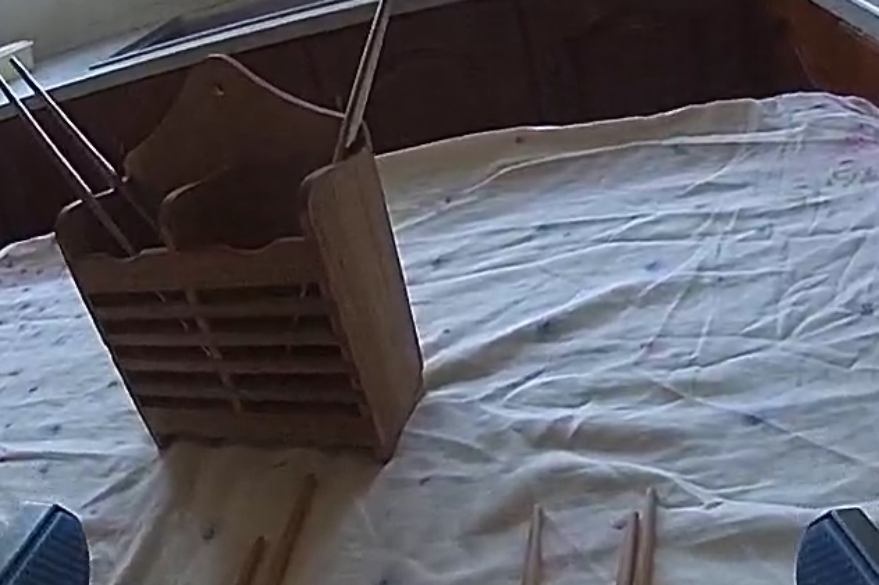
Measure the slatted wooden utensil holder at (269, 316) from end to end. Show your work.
True span ~ 18.7 cm
Edges: (186, 81), (278, 446)
Apparent span = sqrt((278 - 186)**2 + (446 - 81)**2) = 376 px
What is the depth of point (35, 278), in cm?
71.5
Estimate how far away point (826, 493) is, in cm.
30.3
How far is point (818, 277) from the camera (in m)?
0.438
